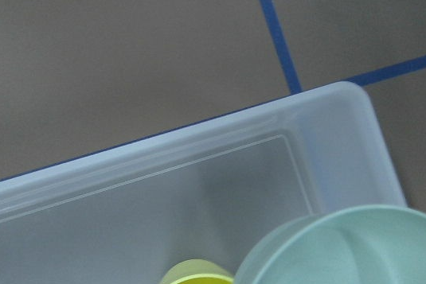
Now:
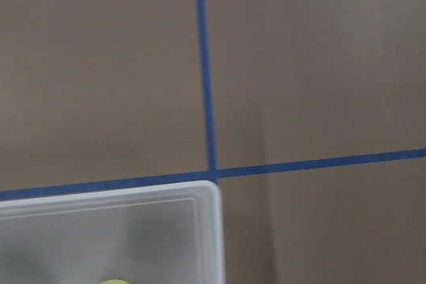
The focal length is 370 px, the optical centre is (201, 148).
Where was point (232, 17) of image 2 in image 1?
out of view
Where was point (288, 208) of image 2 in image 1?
out of view
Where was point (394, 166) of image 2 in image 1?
out of view
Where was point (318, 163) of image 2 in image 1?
out of view
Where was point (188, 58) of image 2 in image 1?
out of view
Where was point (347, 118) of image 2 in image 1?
out of view
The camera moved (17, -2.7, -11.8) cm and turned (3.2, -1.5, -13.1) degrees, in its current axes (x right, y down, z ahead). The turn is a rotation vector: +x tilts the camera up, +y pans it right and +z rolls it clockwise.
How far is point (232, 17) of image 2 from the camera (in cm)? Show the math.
Same point in image 1: out of view, so can't triangulate
Estimated depth ≈ 44.9 cm
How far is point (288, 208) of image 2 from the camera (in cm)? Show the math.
Same point in image 1: out of view, so can't triangulate
Estimated depth ≈ 42.7 cm
